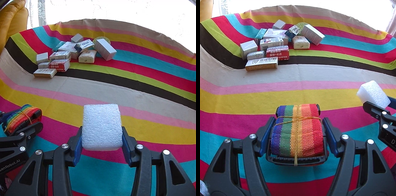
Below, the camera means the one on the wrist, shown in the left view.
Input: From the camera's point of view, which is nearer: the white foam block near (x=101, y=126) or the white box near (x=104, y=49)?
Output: the white foam block
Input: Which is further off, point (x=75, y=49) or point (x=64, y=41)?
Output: point (x=64, y=41)
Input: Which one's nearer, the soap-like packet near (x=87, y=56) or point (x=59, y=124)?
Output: point (x=59, y=124)
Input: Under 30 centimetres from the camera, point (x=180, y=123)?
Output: yes
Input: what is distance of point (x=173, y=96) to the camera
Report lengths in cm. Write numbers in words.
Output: twenty-one centimetres
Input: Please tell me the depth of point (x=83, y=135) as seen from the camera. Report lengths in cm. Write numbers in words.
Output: nine centimetres
